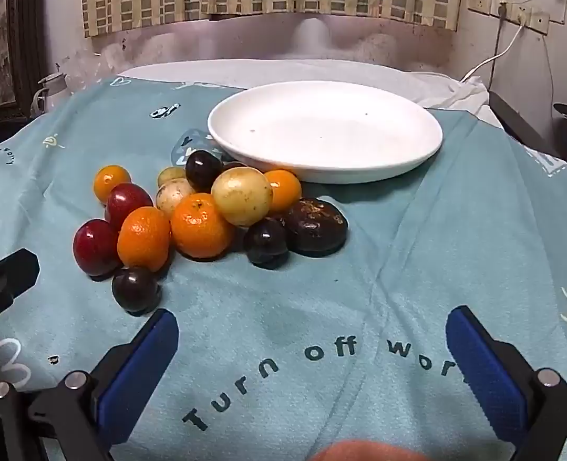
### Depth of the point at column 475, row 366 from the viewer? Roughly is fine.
0.08 meters

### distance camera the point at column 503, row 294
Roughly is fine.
0.17 meters

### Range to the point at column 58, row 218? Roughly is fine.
0.26 meters

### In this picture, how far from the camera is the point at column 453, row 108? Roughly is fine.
0.41 meters

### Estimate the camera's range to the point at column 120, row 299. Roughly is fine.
0.18 meters

